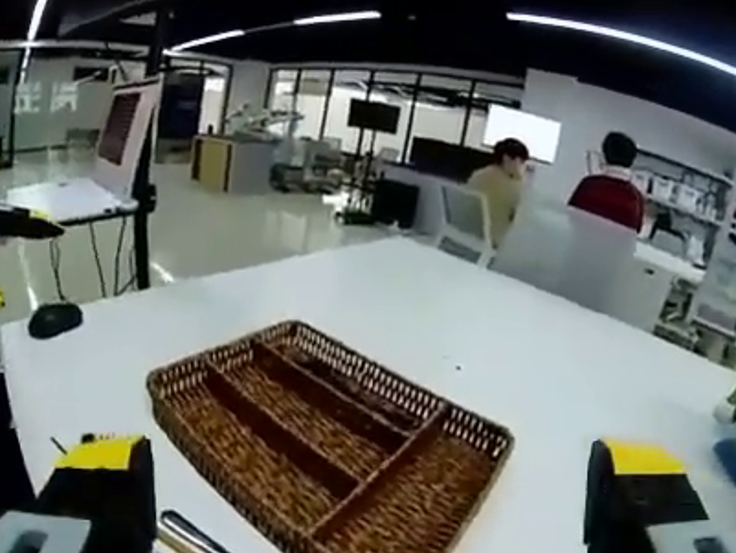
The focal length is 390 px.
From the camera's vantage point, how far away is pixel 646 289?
216.1 centimetres

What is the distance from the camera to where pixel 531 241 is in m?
1.193

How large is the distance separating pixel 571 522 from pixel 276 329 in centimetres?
46.3

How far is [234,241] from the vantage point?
3.116m

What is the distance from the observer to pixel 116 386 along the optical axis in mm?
405

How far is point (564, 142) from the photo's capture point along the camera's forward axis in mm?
4456

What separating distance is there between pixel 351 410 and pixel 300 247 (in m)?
2.934

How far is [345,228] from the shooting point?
13.214 ft

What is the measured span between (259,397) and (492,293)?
70.5cm

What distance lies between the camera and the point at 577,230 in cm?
110.0

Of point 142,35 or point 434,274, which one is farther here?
point 142,35

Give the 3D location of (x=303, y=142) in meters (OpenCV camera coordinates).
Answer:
(-0.886, -1.856, 5.069)

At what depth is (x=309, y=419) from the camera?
1.420 feet

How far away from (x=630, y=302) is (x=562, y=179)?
283.3cm

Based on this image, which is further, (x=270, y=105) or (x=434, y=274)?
(x=270, y=105)

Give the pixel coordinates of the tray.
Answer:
(331, 456)

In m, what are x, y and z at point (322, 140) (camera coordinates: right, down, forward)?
(-0.637, -1.896, 5.127)

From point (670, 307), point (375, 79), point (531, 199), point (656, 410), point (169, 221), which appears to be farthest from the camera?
point (375, 79)
